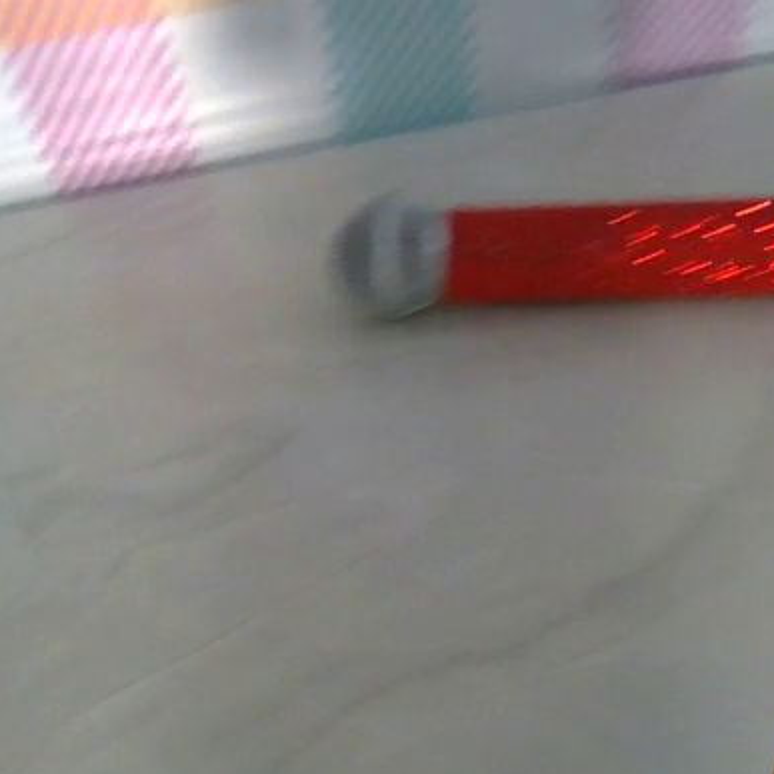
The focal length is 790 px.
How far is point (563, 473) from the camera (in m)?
0.278
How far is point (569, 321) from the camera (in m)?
0.334
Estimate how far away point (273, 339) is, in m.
0.350
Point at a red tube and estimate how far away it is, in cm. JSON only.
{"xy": [641, 251], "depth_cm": 31.2}
